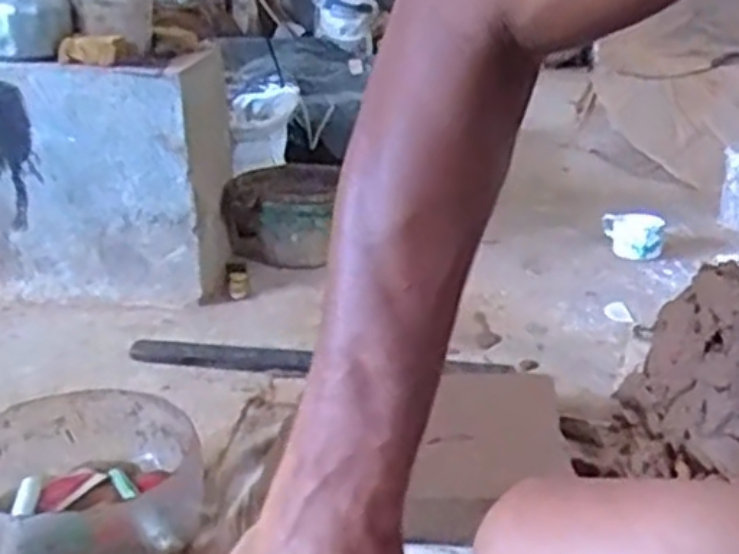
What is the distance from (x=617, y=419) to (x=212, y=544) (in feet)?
1.83

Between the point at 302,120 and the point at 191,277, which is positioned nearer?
the point at 191,277

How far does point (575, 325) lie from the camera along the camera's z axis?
145.0 cm

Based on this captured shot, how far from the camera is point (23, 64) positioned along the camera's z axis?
1.41 m

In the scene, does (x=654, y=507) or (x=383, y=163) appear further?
(x=654, y=507)

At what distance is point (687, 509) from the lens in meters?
0.58

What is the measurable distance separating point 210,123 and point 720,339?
3.375 feet

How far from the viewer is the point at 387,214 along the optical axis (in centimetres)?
38.1

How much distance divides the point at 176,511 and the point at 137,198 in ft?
2.44

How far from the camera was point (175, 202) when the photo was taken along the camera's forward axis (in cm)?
146.7

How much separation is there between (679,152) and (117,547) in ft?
6.14

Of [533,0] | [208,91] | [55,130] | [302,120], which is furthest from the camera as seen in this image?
[302,120]

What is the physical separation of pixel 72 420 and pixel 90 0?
74.8cm

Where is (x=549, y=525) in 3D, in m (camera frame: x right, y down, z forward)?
(0.133, 0.183, 0.642)

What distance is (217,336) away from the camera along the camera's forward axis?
1.42 meters

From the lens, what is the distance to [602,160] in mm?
2272

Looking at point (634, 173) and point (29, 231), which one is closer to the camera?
point (29, 231)

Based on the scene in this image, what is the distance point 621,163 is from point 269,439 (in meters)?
1.50

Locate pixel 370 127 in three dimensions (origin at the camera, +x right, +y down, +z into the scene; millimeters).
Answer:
(1, -69, 399)

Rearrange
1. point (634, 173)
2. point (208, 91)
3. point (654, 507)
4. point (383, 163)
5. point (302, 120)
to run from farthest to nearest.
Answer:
point (634, 173), point (302, 120), point (208, 91), point (654, 507), point (383, 163)

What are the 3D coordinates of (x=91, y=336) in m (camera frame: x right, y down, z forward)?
(-0.449, 0.096, 1.441)

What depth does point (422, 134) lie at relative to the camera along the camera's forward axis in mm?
377

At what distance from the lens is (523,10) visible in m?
0.35
